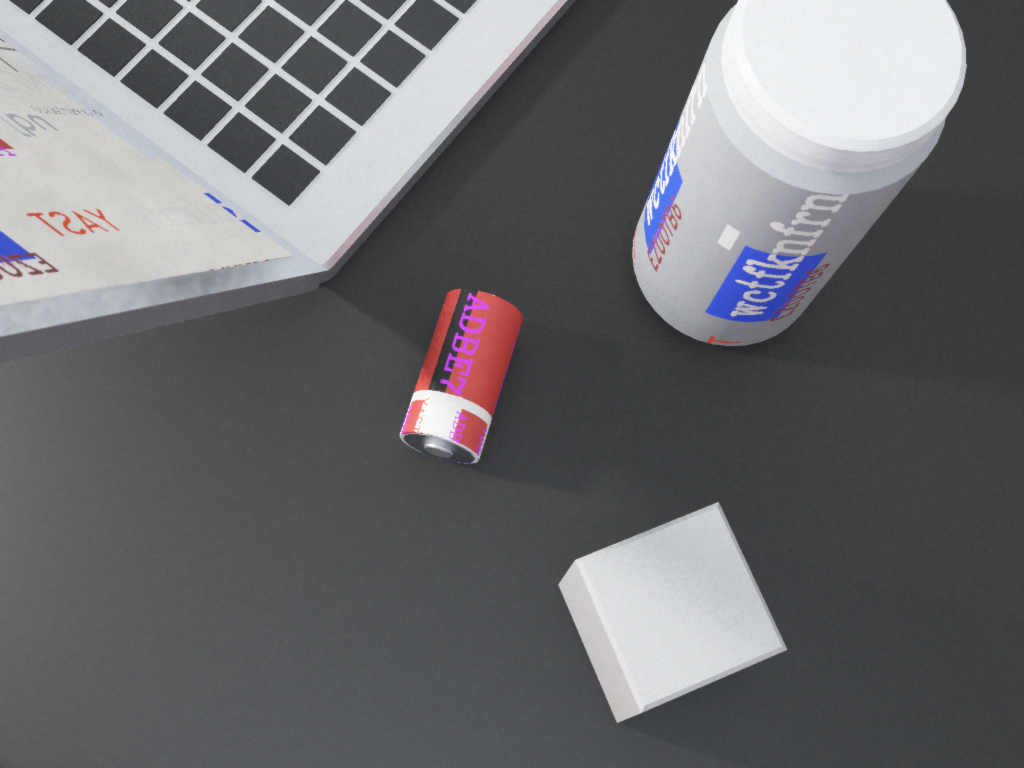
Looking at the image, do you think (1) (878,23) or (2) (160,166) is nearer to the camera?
(1) (878,23)

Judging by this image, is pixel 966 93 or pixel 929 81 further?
pixel 966 93

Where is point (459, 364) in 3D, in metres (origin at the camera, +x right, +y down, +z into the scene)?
(-0.016, -0.006, 0.410)

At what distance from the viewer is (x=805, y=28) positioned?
323 millimetres

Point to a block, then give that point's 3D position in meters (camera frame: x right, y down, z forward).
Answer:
[669, 611], at (0.044, 0.064, 0.371)

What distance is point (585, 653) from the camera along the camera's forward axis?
0.411m

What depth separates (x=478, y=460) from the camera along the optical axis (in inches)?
16.35

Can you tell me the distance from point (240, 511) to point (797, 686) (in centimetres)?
18.3

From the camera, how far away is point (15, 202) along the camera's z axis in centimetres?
33.2

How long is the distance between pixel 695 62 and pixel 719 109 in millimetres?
152

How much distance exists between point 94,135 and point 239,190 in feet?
0.163

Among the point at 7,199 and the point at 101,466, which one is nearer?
the point at 7,199

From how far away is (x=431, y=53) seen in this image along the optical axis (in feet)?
1.504

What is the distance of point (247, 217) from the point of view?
430mm

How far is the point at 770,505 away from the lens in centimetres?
43.1

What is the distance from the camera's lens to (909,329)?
454 mm

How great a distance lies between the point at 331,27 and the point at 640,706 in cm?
25.1

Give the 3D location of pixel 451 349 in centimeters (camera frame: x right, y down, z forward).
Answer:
(-1.9, -1.1, 41.2)
